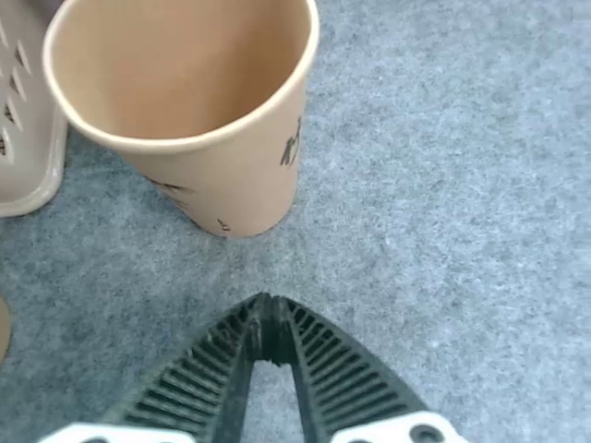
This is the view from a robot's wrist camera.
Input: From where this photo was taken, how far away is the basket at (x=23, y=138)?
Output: 0.182 meters.
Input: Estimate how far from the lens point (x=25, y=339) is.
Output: Around 0.171 meters.
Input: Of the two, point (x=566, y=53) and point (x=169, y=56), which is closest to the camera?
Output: Point (x=169, y=56) sits closer.
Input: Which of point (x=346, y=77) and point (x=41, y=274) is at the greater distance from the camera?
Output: Probably point (x=346, y=77).
